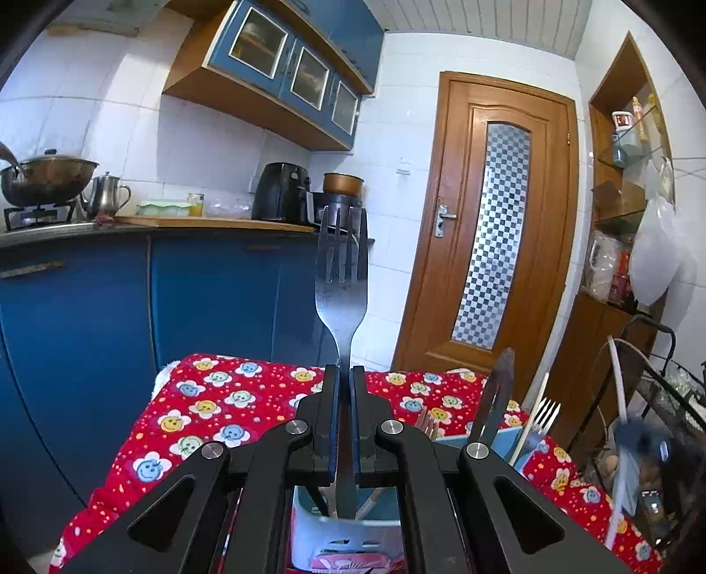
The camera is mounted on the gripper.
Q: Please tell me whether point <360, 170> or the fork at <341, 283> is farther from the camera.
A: point <360, 170>
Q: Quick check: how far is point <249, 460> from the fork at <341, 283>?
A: 0.3 ft
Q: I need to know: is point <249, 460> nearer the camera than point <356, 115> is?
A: yes
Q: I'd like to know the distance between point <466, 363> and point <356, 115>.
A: 5.3 ft
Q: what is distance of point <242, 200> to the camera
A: 4.1 ft
